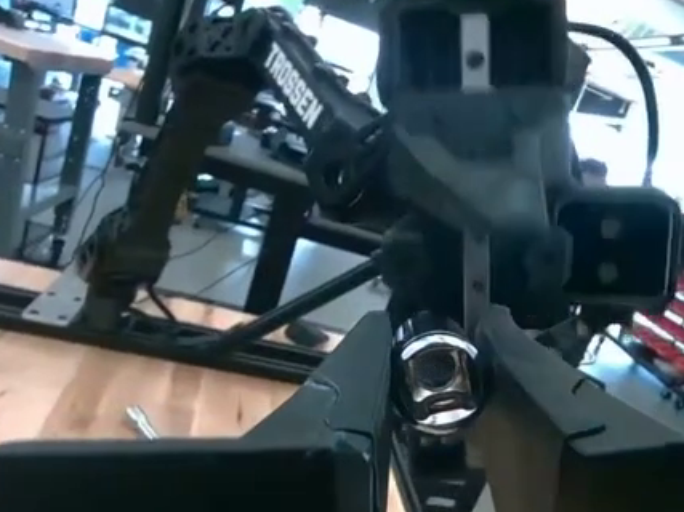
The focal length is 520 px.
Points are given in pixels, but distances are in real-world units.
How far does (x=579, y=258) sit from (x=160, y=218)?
1.651 ft

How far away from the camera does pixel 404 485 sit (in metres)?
0.57

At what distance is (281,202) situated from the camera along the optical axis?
1.18 m

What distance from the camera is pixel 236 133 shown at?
54.20 inches

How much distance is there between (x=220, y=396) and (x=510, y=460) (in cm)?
60.3

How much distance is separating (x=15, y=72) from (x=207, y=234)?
1796 millimetres

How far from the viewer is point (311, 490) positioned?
1.42 inches

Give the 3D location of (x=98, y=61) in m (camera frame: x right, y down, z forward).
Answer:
(-1.014, -0.817, 2.248)

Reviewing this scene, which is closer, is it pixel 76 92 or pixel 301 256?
pixel 301 256

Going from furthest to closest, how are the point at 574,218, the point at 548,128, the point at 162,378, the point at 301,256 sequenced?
the point at 301,256 → the point at 162,378 → the point at 574,218 → the point at 548,128

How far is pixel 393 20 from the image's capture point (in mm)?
175

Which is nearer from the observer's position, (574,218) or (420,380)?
(420,380)

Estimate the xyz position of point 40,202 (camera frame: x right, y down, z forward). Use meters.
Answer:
(-1.247, -0.224, 2.261)

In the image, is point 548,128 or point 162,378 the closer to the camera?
point 548,128

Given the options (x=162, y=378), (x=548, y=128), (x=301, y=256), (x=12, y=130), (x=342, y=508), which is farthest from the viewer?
(x=12, y=130)

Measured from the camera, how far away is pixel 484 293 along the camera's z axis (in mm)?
184

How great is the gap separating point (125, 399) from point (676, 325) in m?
3.83

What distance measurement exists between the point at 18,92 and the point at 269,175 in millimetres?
1296

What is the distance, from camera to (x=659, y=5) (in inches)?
151.28

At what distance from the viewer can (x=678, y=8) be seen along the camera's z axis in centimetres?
384.1

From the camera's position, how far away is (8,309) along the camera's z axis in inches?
25.33

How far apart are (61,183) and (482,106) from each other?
2.58 meters

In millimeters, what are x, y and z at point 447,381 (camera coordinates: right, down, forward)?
(19, 22, 90)
